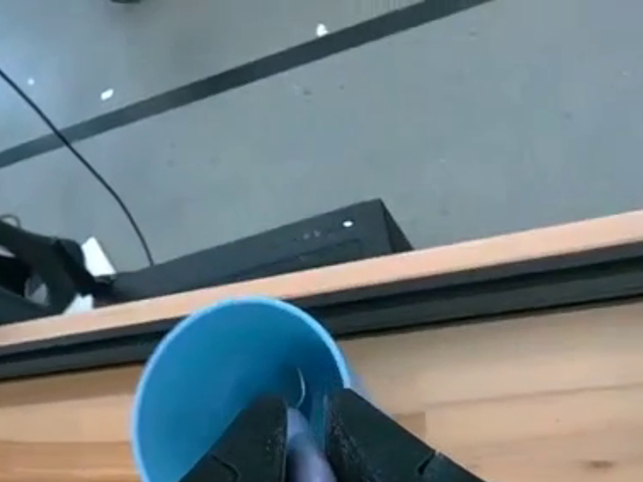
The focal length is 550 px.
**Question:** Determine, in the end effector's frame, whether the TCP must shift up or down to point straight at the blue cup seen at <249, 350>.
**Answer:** down

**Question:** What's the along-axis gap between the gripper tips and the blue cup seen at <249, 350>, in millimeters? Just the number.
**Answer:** 88

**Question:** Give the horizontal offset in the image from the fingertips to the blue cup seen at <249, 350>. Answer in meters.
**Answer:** left 0.014

